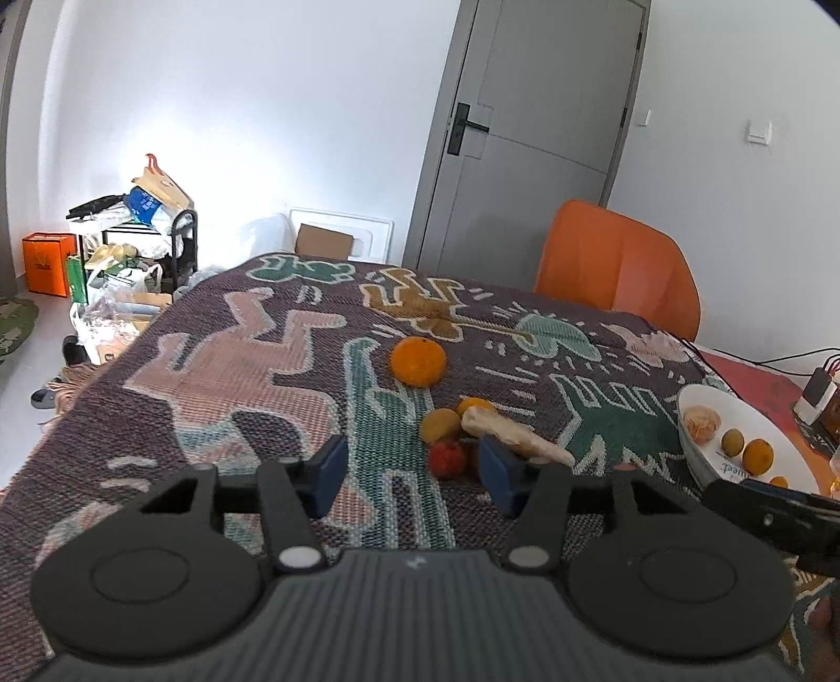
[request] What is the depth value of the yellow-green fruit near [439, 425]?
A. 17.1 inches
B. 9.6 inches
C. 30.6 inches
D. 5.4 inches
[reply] B
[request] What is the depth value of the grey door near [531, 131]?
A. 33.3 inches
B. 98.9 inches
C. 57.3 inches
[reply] C
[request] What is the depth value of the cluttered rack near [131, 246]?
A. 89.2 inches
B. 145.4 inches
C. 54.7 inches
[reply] C
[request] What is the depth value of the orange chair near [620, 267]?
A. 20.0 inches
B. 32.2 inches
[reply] B
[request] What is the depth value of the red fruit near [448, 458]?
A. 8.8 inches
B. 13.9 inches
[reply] A
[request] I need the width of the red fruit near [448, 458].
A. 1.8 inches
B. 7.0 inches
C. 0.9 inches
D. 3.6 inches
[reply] C
